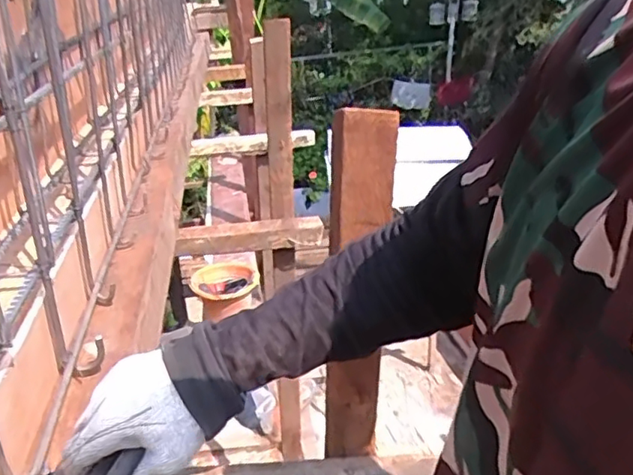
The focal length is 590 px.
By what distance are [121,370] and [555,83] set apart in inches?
14.66

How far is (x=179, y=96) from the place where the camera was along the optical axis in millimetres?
1791

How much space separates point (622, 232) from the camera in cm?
21.0

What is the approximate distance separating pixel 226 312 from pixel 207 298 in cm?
17.9

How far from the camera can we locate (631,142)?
0.22 metres

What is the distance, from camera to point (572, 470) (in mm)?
201

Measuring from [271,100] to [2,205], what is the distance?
1.878ft

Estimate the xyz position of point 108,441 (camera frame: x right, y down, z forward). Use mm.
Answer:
(-155, 152, 423)

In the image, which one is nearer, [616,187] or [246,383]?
[616,187]

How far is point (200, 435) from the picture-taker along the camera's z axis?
450 millimetres

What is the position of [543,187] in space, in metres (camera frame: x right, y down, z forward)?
(0.101, -0.022, 0.277)

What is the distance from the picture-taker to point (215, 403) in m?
0.45

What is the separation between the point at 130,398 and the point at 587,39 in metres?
0.37

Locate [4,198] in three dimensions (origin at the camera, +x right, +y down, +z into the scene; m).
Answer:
(-0.450, -0.056, 0.805)

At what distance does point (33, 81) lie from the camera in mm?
885

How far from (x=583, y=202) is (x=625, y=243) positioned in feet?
0.12

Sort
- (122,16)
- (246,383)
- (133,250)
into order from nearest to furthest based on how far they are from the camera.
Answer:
(246,383) → (133,250) → (122,16)

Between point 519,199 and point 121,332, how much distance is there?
0.56m

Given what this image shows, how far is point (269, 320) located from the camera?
0.47 m

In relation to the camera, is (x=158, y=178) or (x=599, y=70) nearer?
(x=599, y=70)

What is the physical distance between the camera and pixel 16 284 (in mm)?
641

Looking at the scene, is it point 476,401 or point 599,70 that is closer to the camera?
point 599,70

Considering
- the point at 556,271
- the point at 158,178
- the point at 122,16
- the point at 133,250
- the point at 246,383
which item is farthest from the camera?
the point at 122,16
